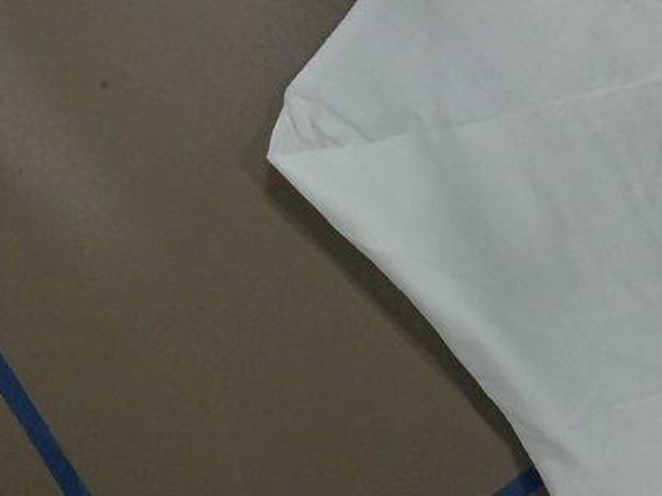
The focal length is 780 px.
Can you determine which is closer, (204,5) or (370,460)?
(370,460)

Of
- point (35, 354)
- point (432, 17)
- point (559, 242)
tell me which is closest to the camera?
point (35, 354)

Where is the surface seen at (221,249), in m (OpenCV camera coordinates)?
(-0.055, 0.001, 0.386)

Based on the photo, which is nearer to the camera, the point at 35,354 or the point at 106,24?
the point at 35,354

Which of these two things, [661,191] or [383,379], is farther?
[661,191]

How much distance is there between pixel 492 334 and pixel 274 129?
0.151 m

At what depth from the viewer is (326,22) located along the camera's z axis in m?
0.429

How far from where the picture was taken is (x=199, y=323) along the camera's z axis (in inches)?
14.74

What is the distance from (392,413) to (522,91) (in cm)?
18.5

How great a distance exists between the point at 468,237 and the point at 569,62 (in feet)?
0.378

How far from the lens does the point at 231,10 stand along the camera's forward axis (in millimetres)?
424

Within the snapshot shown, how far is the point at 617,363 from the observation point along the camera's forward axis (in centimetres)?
38.8

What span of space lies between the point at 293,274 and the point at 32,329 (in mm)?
130

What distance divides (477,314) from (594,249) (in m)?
0.070

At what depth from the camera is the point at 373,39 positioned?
426 millimetres

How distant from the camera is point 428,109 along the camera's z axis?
1.372 feet

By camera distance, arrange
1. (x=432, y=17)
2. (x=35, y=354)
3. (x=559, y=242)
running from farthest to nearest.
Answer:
(x=432, y=17)
(x=559, y=242)
(x=35, y=354)

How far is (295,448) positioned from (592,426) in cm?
14.1

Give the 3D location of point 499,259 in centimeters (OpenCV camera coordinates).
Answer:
(8.3, 0.6, 39.8)

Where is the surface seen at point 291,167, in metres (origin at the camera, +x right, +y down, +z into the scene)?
(-0.020, -0.040, 0.399)

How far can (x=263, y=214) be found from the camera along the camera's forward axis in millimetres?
394

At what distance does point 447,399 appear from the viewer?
0.379m

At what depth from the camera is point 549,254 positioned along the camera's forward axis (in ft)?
1.318
